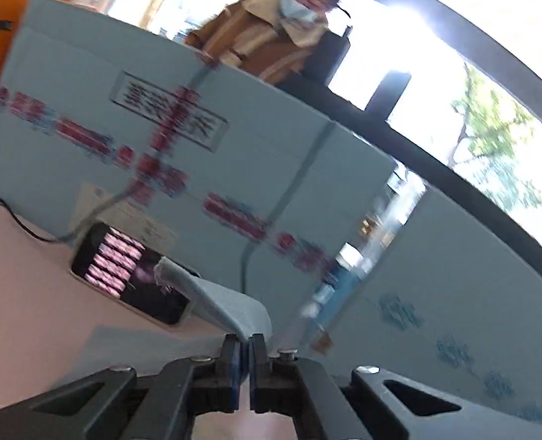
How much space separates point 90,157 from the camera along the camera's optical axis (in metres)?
0.38

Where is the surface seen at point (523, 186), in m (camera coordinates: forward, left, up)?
(2.665, -2.228, 0.354)

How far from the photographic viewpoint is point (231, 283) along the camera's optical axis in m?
0.41

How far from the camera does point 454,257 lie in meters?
0.35

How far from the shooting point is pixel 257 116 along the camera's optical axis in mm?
356

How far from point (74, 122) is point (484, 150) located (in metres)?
3.15

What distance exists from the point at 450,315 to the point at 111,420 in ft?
1.27

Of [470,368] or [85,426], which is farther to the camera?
[470,368]

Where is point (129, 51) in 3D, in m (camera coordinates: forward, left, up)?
(0.339, 0.145, 0.182)

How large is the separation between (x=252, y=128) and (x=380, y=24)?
112.35 inches

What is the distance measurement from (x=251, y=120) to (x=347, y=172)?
10.9 centimetres

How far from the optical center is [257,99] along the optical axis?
13.80 inches

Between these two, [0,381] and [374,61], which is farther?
[374,61]

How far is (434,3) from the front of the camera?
2.37 metres

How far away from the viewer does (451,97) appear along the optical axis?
2.67m

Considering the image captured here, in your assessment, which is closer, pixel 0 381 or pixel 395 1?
pixel 0 381

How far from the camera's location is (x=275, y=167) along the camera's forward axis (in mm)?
370
